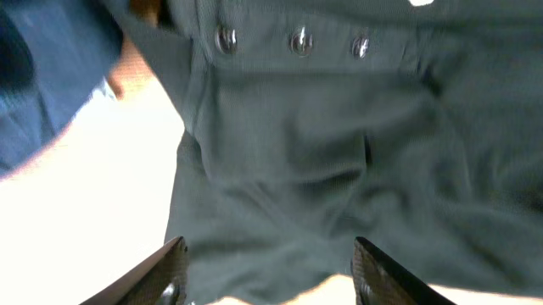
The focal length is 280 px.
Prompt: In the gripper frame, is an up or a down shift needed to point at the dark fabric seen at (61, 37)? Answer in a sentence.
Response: Move the gripper up.

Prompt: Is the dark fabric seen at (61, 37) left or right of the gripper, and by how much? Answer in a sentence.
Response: That's 8.9 centimeters left.

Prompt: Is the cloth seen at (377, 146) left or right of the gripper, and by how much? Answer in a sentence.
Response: That's 7.9 centimeters right.

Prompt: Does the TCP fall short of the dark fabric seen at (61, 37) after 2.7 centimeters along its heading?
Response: yes

